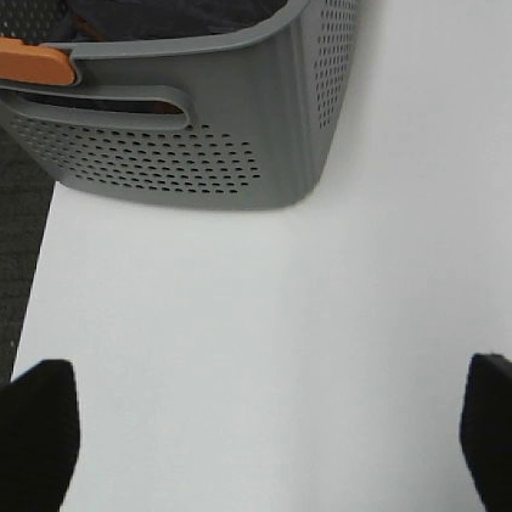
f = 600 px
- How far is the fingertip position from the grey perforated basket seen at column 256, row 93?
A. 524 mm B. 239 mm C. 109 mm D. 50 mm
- B
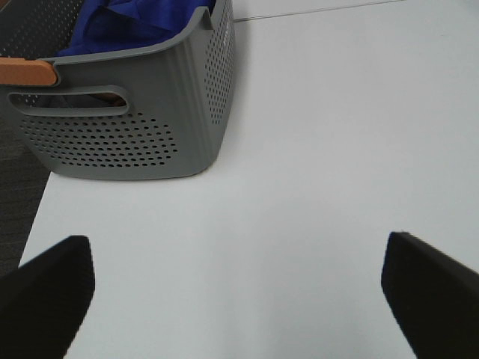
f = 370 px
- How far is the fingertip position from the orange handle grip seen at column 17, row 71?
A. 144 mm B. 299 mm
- B
